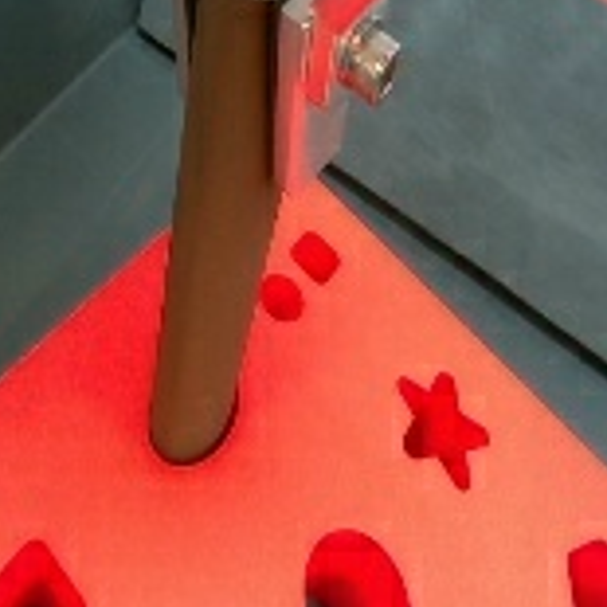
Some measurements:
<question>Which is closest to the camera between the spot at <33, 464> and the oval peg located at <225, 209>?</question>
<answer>Looks like the oval peg located at <225, 209>.</answer>
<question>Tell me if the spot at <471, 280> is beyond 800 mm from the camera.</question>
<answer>No</answer>
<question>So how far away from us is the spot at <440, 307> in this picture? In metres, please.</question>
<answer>0.267 m.</answer>
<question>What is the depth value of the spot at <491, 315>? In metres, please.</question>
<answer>Estimated at 0.353 m.</answer>
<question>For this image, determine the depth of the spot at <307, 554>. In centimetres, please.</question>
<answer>The depth is 19.9 cm.</answer>
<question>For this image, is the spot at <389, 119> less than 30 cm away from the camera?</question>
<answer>No</answer>
